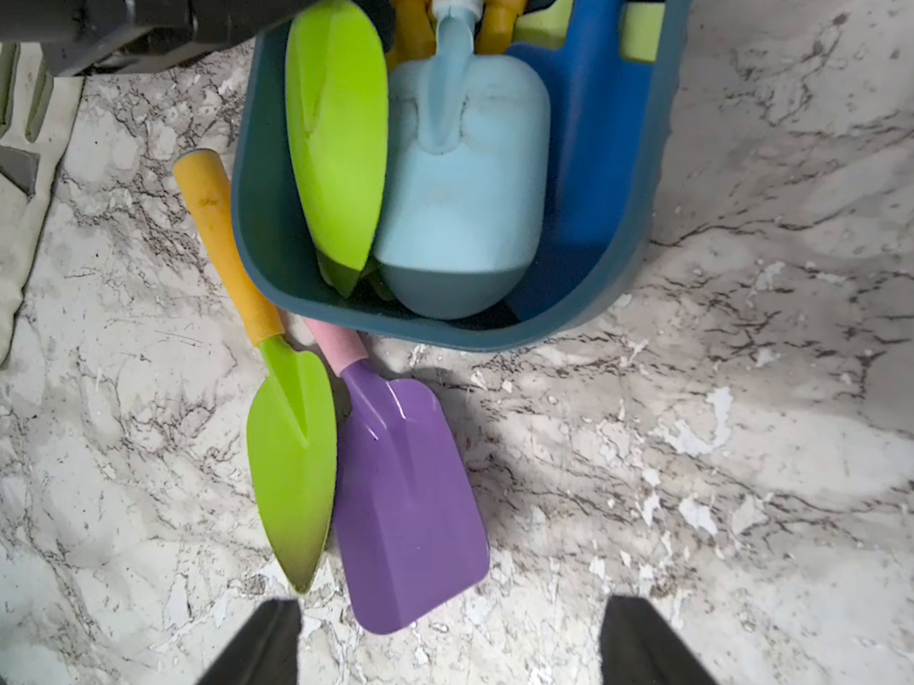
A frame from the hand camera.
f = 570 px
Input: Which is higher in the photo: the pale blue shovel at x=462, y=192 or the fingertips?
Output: The pale blue shovel at x=462, y=192
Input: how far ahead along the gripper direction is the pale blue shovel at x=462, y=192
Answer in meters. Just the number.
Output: 0.136
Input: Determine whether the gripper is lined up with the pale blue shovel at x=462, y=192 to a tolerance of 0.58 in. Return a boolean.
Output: False
